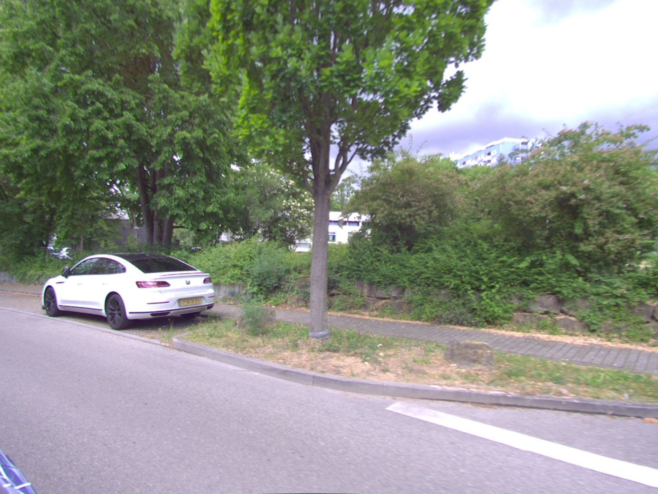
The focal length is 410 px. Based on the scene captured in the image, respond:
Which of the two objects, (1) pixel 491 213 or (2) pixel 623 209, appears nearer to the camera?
(2) pixel 623 209

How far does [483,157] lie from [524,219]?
4.85 feet

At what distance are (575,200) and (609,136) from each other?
1741mm

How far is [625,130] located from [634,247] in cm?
202

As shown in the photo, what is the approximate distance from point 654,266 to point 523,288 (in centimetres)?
188

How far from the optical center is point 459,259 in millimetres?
7840

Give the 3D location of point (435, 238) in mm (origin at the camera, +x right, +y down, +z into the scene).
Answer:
(2232, -175, 8718)

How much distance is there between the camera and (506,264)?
24.5 feet

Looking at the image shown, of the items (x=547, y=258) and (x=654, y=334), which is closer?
(x=654, y=334)

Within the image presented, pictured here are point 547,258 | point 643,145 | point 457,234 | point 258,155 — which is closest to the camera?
point 258,155

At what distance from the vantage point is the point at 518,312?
23.1 ft

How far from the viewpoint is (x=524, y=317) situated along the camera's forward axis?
695 centimetres

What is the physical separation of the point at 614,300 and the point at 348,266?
503 centimetres

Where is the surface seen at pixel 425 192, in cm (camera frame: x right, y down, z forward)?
(199, -110, 857)

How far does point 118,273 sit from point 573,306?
799 centimetres

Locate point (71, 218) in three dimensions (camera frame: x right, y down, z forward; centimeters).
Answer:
(-1083, -117, 1687)

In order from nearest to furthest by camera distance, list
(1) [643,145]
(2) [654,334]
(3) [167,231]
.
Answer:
(2) [654,334], (1) [643,145], (3) [167,231]

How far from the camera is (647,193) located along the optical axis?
21.5 feet

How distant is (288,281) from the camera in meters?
10.4

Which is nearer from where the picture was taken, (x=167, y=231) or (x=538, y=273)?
(x=538, y=273)

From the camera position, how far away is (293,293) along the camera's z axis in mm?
10117

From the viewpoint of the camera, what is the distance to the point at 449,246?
827cm

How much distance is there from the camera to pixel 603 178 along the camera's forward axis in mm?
5998
